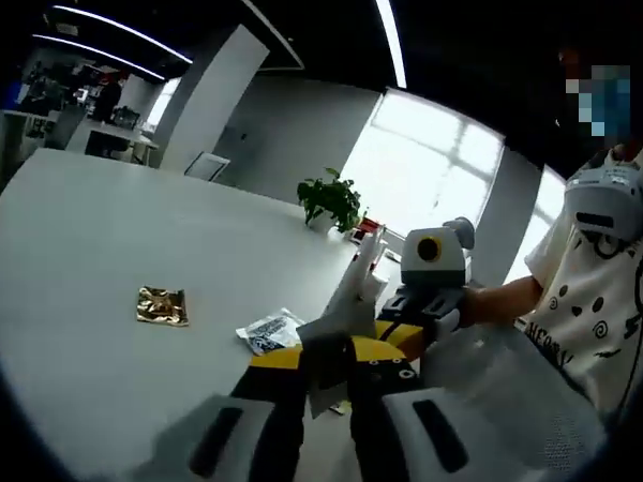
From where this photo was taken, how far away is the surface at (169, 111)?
Approx. 2025 mm.

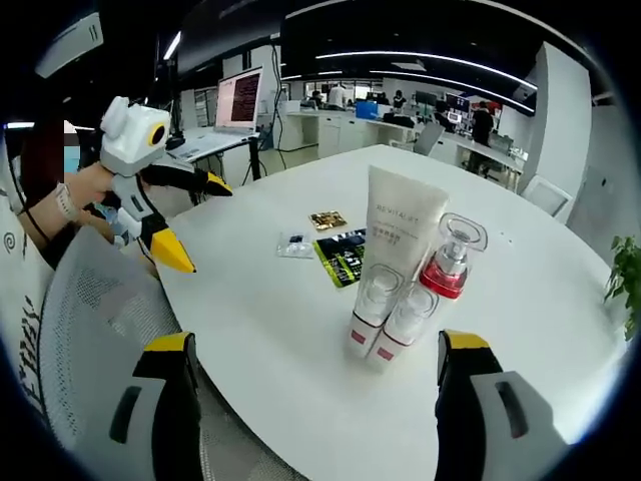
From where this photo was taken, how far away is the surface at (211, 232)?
Approx. 404 mm.

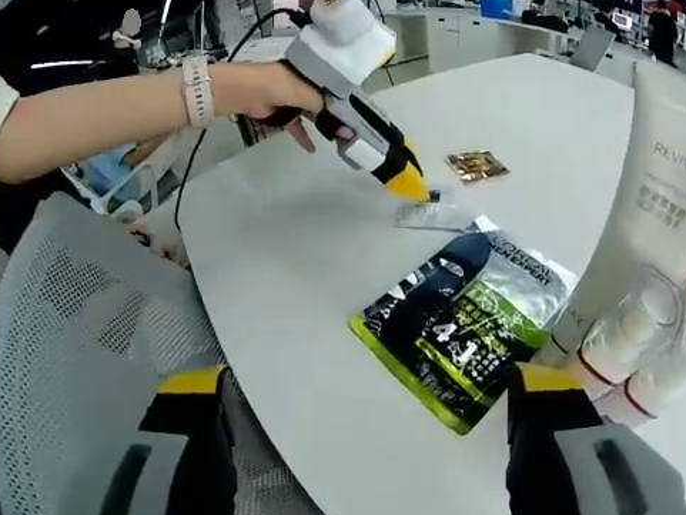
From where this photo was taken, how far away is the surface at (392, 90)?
Approx. 540 mm.

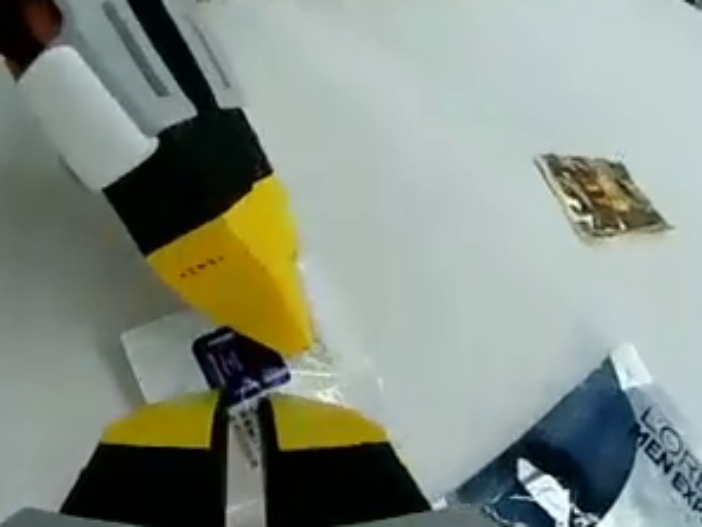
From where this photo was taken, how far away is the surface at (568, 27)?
Approx. 425 mm.

